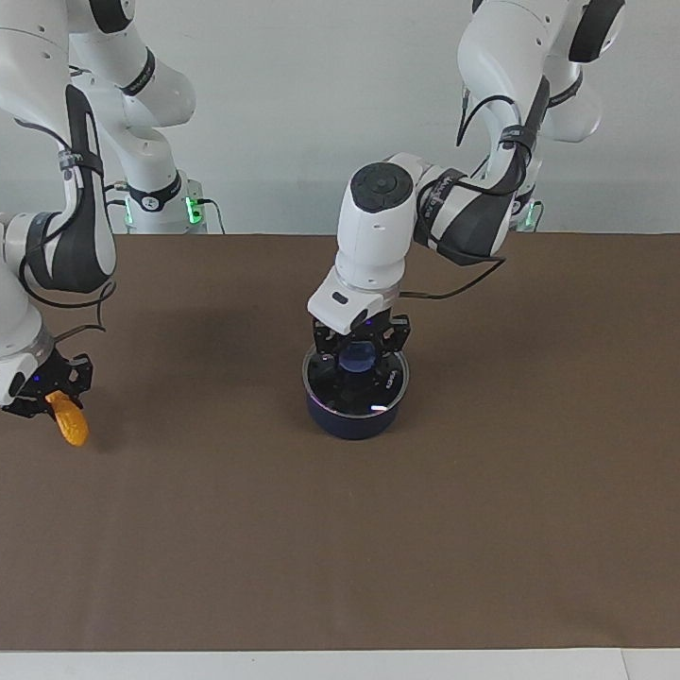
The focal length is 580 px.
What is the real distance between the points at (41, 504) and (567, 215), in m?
1.882
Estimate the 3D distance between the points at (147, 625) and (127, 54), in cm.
90.6
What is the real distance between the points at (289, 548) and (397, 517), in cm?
17.0
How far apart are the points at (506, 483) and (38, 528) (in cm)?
72.3
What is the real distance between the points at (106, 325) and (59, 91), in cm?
49.4
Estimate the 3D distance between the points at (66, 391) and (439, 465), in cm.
59.0
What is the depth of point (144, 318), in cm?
110.6
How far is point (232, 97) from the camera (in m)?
1.670
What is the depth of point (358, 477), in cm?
92.3
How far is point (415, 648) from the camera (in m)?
0.780
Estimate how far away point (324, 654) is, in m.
0.775
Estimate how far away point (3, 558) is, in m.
0.842
